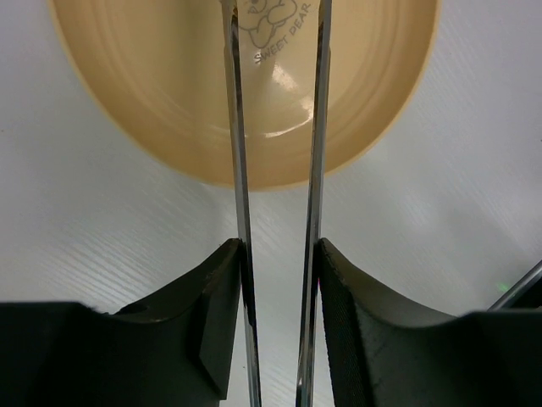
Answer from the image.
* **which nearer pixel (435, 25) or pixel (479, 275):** pixel (435, 25)
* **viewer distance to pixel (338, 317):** 9.7 centimeters
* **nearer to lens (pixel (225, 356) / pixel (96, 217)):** pixel (225, 356)
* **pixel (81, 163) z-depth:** 19.1 centimeters
